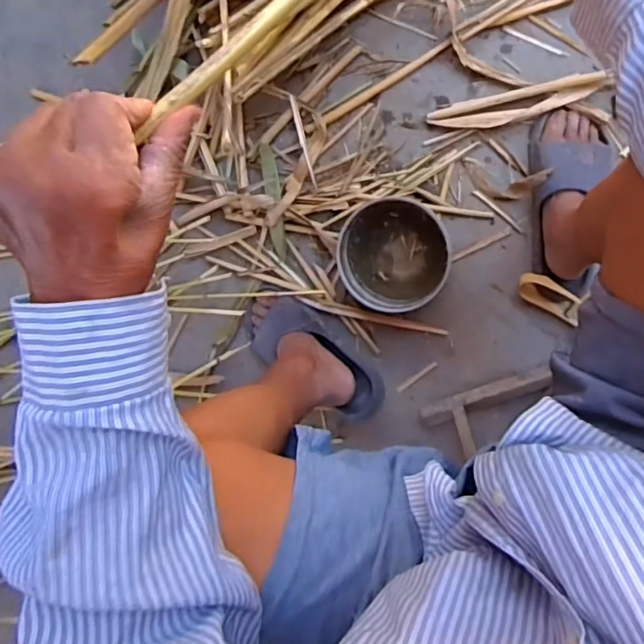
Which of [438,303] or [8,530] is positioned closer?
[8,530]

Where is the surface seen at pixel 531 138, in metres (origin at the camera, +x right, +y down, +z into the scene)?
(0.305, -0.267, 0.755)

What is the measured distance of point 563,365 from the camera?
1.645 feet

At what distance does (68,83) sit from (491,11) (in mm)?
672

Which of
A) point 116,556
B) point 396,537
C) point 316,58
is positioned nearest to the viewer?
point 116,556

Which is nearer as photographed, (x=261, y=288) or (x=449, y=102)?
(x=449, y=102)

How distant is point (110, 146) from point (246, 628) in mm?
336

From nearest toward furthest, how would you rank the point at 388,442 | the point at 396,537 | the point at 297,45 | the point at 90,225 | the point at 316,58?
1. the point at 90,225
2. the point at 396,537
3. the point at 297,45
4. the point at 316,58
5. the point at 388,442

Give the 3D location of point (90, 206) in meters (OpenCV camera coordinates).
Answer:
(-0.108, -0.056, 0.274)

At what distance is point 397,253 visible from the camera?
2.727ft

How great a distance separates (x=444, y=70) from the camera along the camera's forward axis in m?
0.766

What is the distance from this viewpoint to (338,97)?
0.817 meters

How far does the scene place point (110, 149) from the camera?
0.895ft

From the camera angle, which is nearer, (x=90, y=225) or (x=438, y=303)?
(x=90, y=225)

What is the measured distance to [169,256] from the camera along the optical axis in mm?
957

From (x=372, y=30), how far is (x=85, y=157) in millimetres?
645

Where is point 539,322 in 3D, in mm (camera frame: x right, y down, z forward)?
(321, 0, 793)

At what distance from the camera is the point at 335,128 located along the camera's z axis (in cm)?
82.6

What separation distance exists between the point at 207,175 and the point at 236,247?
0.120m

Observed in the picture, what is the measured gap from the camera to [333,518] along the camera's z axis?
1.607 ft

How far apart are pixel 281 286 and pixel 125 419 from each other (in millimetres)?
576

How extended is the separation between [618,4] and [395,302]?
0.550 m

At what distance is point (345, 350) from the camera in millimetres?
845
